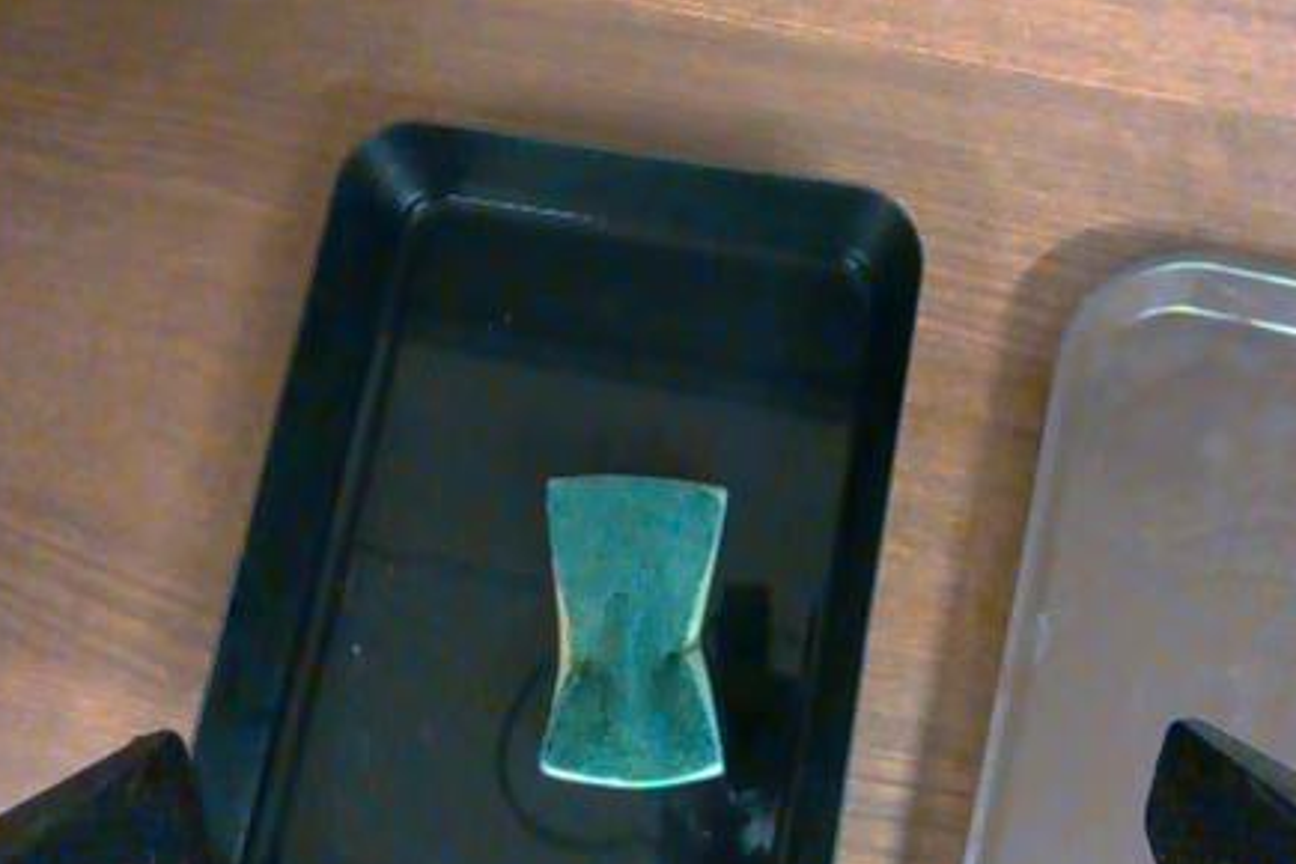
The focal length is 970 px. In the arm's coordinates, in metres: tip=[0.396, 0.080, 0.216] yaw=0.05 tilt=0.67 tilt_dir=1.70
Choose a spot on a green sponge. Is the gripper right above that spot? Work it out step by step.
Green sponge: at (636, 525)
Where the gripper would land: (715, 689)
Gap right in the picture ≈ -0.025 m
Gap up in the picture ≈ 0.049 m
Picture right, in the arm's axes = (cos(yaw), sin(yaw)) = (cos(0.05), sin(0.05)) = (0.999, 0.050)
Picture up, in the arm's axes = (-sin(yaw), cos(yaw)) = (-0.050, 0.999)
Move = gap right × picture right + gap up × picture up = -0.025 × (0.999, 0.050) + 0.049 × (-0.050, 0.999) = (-0.027, 0.048) m
New position = tip + move = (0.396, 0.080) + (-0.027, 0.048) = (0.369, 0.128) m
Length of the move = √((-0.027)² + 0.048²) = 0.055 m
Lined up (within 0.02 m)? 0.055 ≥ 0.02, so no
